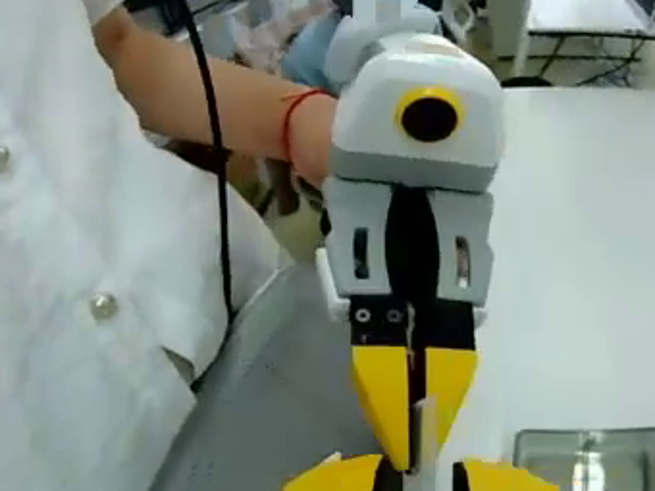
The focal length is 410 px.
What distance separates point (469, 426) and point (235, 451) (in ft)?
0.595

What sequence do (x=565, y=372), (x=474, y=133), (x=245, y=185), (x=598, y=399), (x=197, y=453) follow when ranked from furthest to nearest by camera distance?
(x=245, y=185) > (x=565, y=372) > (x=598, y=399) > (x=197, y=453) > (x=474, y=133)

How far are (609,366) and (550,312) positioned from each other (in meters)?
0.078

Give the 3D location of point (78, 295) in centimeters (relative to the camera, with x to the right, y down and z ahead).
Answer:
(-11.1, 1.8, 15.3)

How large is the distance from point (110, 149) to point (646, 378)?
408 millimetres

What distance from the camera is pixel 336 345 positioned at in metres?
0.292

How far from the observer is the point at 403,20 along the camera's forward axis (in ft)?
0.541

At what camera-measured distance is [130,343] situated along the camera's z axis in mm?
170

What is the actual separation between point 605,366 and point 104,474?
0.361 metres

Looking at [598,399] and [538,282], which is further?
[538,282]

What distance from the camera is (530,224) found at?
411mm

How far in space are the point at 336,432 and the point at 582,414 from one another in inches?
7.65

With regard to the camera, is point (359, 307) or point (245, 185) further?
point (245, 185)

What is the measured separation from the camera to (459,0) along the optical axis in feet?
6.668

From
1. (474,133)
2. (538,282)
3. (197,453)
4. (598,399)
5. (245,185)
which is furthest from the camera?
(245,185)

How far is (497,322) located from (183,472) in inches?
11.40

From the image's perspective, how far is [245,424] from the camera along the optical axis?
0.787 ft

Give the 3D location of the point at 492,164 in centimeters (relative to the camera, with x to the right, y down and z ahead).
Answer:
(7.1, -3.7, 16.7)

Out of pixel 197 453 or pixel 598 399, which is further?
pixel 598 399

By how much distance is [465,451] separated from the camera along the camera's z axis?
10.74 inches

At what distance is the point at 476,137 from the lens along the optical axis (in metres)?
0.157

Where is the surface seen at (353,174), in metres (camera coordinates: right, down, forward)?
(0.011, -0.032, 0.184)

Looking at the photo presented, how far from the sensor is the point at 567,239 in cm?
37.7
